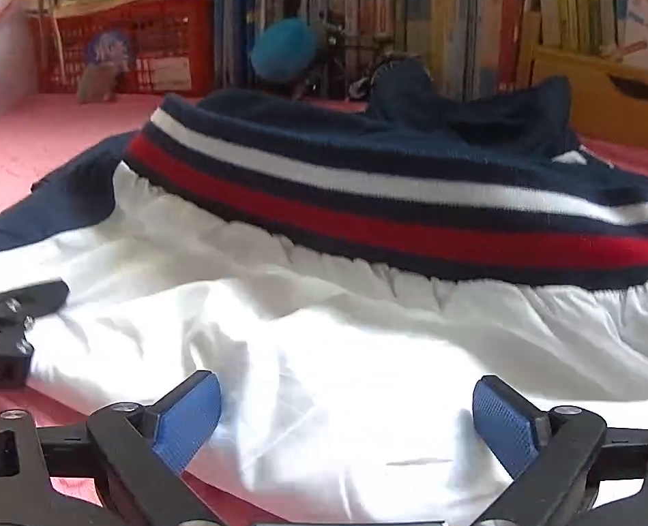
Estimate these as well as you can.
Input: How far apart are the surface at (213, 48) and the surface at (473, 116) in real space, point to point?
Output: ~33.9 centimeters
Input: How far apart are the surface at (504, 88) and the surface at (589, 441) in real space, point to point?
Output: ~48.3 centimeters
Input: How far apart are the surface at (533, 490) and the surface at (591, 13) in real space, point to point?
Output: ~56.3 centimeters
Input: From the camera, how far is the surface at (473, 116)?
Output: Maybe 43.7 centimeters.
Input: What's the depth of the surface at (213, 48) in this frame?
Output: Approximately 58.8 centimeters.
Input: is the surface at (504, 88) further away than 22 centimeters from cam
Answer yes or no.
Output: yes
